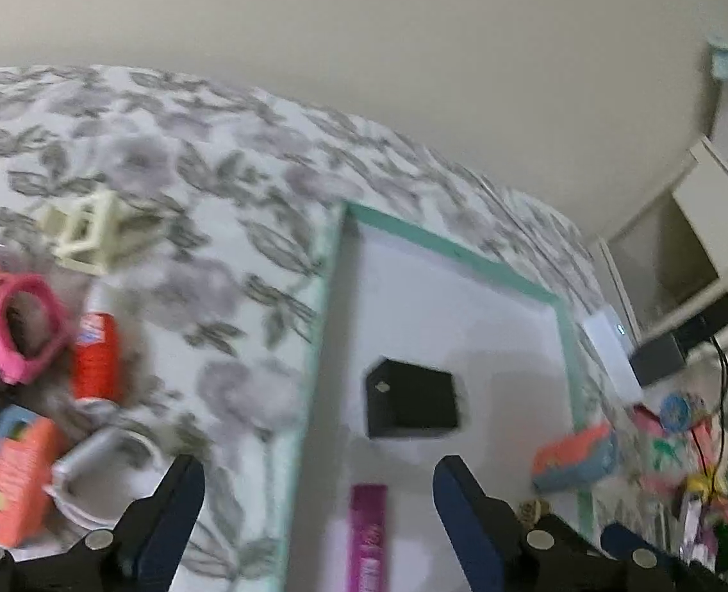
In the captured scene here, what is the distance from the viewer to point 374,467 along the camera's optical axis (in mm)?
213

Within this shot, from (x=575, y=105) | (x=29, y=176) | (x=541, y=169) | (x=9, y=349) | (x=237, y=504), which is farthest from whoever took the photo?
(x=541, y=169)

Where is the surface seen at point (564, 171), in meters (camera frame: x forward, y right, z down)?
(0.506, 0.294, -0.190)

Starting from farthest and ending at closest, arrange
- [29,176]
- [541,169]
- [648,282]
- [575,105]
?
[648,282] → [541,169] → [575,105] → [29,176]

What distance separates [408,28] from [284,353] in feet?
1.253

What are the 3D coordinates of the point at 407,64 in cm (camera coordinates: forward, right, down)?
(40.5, 5.8, -27.3)

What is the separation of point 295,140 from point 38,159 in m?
0.242

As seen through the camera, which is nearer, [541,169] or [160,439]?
[160,439]

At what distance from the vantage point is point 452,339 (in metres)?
0.294

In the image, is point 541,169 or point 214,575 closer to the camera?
point 214,575

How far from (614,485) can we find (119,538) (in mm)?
407

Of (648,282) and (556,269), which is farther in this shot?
(648,282)

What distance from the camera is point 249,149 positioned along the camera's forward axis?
0.330 m

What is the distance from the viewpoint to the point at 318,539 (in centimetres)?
17.7

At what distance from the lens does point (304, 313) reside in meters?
0.256

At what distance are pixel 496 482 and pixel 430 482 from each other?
57 mm

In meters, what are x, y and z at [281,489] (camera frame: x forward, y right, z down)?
(0.187, -0.043, 0.101)

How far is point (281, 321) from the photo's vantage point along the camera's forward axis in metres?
0.245

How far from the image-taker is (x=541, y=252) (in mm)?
446

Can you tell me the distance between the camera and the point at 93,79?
0.318 m

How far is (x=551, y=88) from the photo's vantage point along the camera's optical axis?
1.358 ft

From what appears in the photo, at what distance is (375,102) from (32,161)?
1.222ft

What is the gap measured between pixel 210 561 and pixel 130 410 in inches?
3.55
